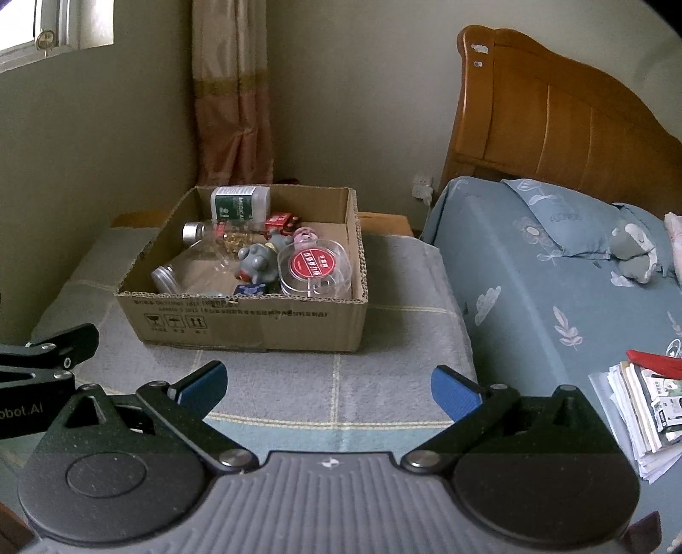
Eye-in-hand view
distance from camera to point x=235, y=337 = 30.5 cm
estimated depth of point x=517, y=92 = 83.1 cm
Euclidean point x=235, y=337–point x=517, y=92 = 120.7 cm
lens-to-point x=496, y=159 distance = 97.6 cm
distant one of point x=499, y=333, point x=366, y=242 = point x=499, y=333
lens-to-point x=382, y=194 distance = 133.0 cm
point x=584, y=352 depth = 48.0 cm
